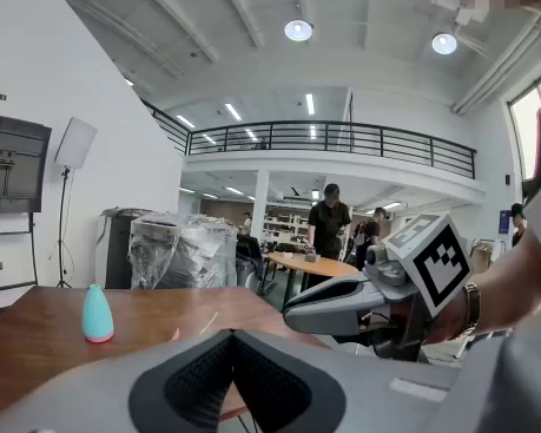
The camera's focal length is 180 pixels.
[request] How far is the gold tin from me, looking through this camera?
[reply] not in view
[request] Point to a bottle, then give the depth in m.
[reply] (96,314), 0.25m
[request] checking depth order, the point at (292,145) or the point at (236,204) nearer the camera?
[reply] the point at (292,145)
